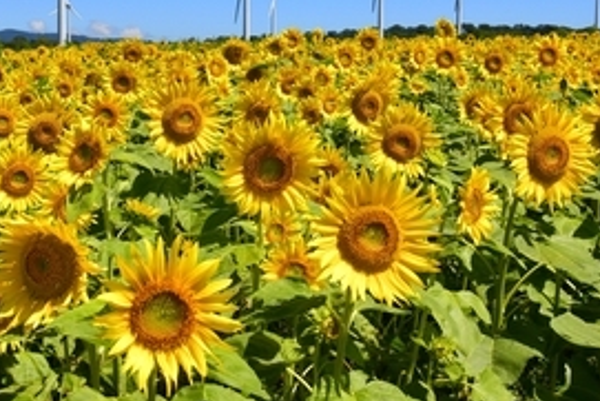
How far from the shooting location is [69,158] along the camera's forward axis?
5.50 metres

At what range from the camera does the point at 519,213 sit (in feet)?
19.4

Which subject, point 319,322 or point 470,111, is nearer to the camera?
point 319,322

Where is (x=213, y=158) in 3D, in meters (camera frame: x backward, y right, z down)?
(-6.66, -0.62, -0.30)

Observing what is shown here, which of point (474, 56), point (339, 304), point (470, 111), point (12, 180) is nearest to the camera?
point (339, 304)

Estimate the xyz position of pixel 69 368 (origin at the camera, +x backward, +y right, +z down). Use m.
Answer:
(-4.32, -1.07, 0.78)

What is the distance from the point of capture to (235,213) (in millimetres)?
4343

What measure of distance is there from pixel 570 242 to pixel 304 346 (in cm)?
130

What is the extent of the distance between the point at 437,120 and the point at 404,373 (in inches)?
213

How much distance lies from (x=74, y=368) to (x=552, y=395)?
7.04 ft

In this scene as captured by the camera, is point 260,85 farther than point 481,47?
No

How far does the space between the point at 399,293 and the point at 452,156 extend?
4760 mm

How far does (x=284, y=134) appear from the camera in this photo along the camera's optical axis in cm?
438

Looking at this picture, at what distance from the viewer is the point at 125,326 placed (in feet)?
9.61

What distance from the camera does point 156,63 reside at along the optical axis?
13290 millimetres

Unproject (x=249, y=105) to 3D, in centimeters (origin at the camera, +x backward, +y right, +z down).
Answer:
(-614, -34, -62)

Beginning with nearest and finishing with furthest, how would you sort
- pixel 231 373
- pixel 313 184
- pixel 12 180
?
pixel 231 373, pixel 313 184, pixel 12 180

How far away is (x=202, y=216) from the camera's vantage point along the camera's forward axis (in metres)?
4.88

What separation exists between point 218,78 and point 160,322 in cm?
750

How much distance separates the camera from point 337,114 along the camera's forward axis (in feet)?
27.6

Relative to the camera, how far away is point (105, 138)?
5701mm

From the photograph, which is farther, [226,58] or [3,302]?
[226,58]

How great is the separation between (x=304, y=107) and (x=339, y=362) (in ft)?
18.1
